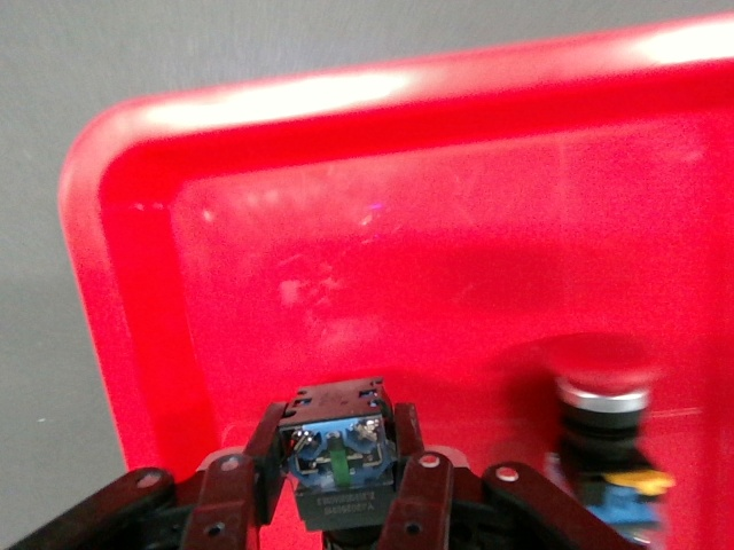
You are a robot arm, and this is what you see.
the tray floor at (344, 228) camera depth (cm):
17.5
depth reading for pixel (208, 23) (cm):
16.1
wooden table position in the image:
not visible
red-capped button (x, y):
(603, 424)
